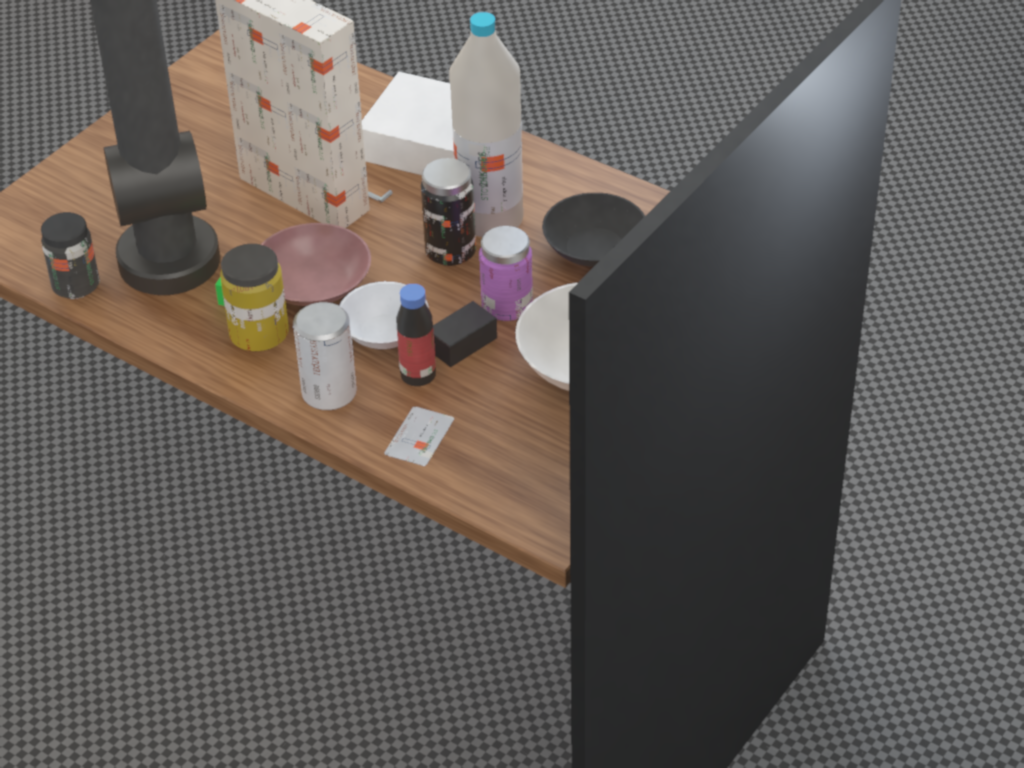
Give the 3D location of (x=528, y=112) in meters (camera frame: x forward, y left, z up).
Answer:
(4.299, -0.032, 0.530)

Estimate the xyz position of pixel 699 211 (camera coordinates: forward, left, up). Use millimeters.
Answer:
(2283, -194, 179)

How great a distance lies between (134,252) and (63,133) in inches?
61.27

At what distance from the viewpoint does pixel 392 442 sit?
8.547 feet

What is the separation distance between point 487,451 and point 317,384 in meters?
0.218

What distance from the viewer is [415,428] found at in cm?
262.1

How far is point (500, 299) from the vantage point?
2.723m

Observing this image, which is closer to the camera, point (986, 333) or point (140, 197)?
point (140, 197)

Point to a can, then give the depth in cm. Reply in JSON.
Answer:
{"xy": [325, 356], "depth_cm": 258.1}

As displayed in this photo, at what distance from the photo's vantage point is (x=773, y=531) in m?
2.915

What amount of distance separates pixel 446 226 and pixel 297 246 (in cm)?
20.6

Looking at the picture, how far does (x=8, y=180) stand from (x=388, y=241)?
5.078 feet

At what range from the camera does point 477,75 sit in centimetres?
270.5

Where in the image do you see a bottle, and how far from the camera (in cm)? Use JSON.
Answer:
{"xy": [415, 337], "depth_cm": 261.7}

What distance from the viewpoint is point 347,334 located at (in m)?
2.584

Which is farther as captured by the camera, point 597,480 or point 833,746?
point 833,746

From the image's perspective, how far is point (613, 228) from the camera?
2868mm

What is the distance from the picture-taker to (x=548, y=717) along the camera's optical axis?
324.4 centimetres

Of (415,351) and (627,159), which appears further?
(627,159)
